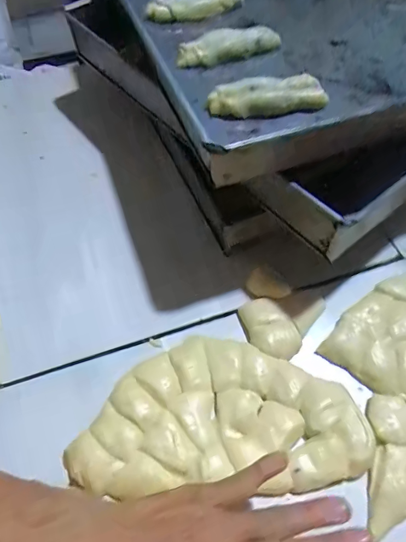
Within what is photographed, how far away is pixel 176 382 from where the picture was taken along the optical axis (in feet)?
1.139

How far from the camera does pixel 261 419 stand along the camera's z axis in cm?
33.8

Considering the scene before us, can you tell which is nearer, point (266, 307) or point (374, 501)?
point (374, 501)

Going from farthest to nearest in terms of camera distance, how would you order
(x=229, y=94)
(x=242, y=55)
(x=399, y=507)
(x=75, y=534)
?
1. (x=242, y=55)
2. (x=229, y=94)
3. (x=399, y=507)
4. (x=75, y=534)

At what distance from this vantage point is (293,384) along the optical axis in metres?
0.349

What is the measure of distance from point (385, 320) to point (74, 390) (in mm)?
303

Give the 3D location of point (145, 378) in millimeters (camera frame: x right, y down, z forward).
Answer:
(-51, 94, 349)

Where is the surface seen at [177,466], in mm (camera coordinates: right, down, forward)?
(-20, 154, 313)

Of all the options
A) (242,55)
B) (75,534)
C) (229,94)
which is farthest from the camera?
(242,55)

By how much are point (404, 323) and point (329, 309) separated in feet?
0.226

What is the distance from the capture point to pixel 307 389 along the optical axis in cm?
34.3

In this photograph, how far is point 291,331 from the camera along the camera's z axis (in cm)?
38.0

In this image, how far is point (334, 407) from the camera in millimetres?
331

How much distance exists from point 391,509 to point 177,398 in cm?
18.5

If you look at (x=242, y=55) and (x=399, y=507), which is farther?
(x=242, y=55)

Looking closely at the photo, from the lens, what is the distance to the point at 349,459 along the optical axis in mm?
310

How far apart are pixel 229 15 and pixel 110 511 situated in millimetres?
538

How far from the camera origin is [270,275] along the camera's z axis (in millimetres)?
406

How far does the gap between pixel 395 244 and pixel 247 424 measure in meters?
0.262

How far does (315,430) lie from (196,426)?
0.325 ft

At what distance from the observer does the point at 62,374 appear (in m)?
0.374

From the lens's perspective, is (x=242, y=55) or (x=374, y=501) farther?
(x=242, y=55)

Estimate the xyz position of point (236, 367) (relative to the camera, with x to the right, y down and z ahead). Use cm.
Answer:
(3.0, 8.7, 35.8)
